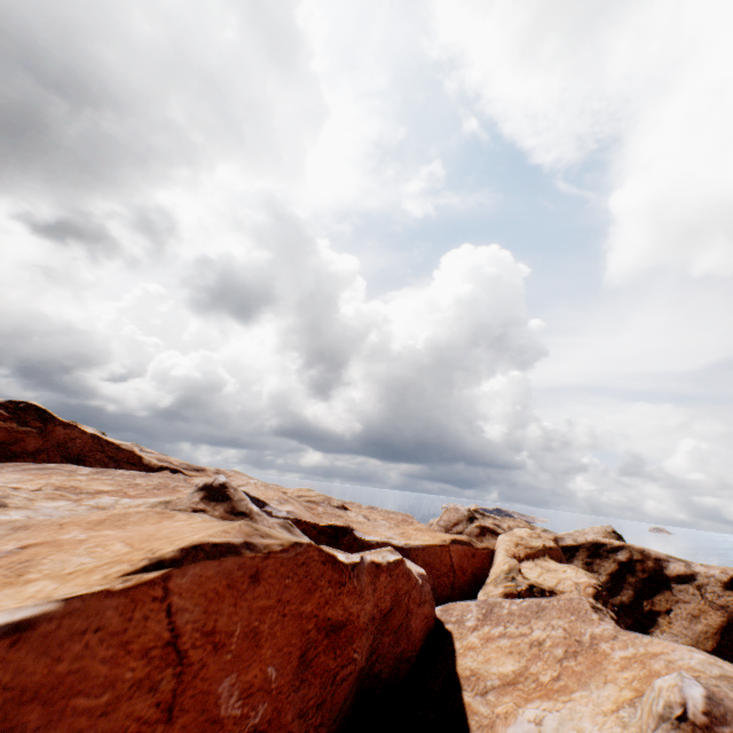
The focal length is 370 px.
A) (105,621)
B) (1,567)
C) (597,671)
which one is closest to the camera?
(105,621)

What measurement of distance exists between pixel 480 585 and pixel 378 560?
942 inches

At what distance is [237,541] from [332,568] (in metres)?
4.24

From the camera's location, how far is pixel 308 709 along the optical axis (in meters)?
12.2

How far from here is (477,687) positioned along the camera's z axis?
57.5 feet

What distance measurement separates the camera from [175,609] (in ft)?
26.8

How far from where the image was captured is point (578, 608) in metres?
20.1

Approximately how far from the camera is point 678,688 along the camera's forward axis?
1212 centimetres

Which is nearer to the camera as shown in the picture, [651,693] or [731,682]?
[651,693]

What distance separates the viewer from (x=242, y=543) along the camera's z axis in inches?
409

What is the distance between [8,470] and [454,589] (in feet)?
128

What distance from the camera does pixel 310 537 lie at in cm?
3312

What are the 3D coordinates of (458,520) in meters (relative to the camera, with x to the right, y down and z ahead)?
(13.50, 22.55, 53.66)

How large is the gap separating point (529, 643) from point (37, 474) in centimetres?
3673

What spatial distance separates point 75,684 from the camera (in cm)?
661

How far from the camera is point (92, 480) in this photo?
30.2 meters

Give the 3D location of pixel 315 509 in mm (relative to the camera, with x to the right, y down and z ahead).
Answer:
(-6032, 16876, 43375)

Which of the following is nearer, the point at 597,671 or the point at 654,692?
the point at 654,692

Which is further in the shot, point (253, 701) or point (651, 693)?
point (651, 693)

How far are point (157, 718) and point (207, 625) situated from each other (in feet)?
5.76

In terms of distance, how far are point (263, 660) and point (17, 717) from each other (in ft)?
17.9

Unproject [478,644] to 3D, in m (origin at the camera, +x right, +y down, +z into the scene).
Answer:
(6.15, 15.30, 20.19)

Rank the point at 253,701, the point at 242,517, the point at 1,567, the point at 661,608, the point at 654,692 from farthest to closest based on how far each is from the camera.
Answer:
the point at 661,608 → the point at 242,517 → the point at 654,692 → the point at 253,701 → the point at 1,567
